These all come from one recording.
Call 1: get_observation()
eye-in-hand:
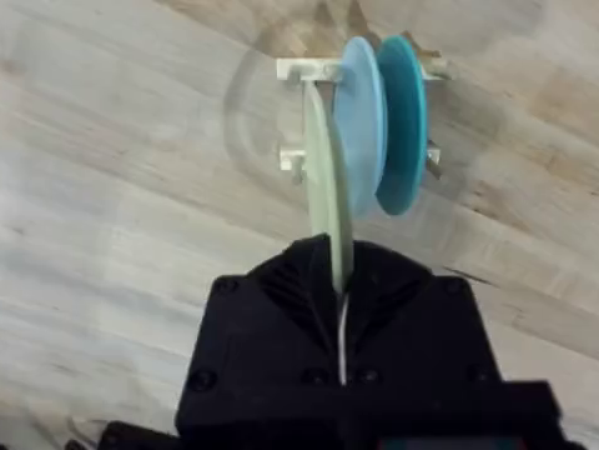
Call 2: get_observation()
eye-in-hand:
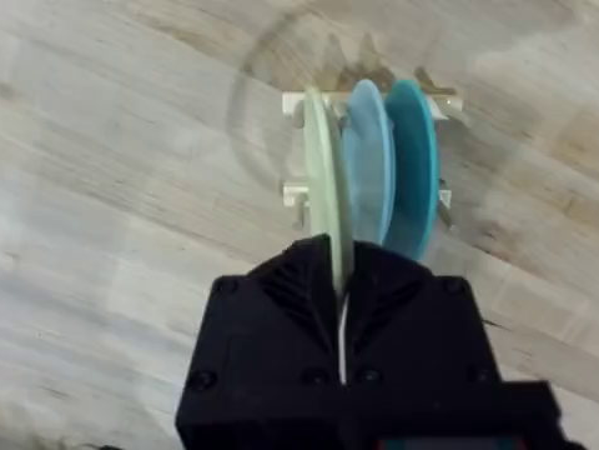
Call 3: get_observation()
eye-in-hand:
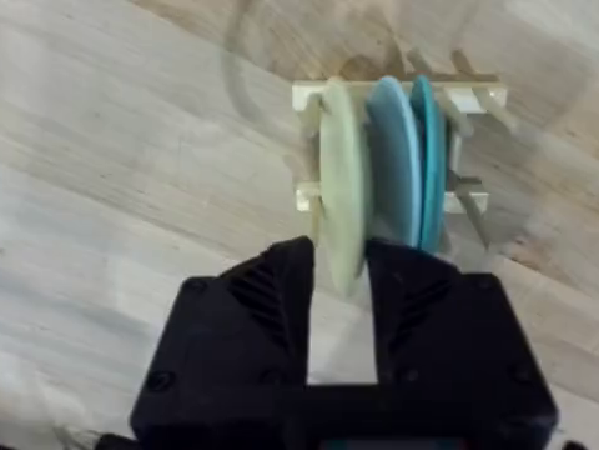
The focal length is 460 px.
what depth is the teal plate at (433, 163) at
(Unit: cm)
approximately 20 cm
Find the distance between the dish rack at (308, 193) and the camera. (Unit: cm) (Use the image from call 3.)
approximately 29 cm
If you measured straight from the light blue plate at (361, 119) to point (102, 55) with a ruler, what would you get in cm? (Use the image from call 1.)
approximately 20 cm
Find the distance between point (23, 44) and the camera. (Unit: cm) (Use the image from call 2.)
approximately 32 cm
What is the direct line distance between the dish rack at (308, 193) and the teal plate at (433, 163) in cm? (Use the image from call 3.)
approximately 11 cm
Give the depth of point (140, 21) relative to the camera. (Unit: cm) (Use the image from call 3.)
approximately 27 cm
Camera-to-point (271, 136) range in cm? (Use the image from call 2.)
approximately 34 cm
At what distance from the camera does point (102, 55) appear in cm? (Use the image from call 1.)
approximately 34 cm
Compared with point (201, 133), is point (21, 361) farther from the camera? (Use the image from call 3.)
yes
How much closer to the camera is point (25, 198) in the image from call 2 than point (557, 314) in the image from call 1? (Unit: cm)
6 cm
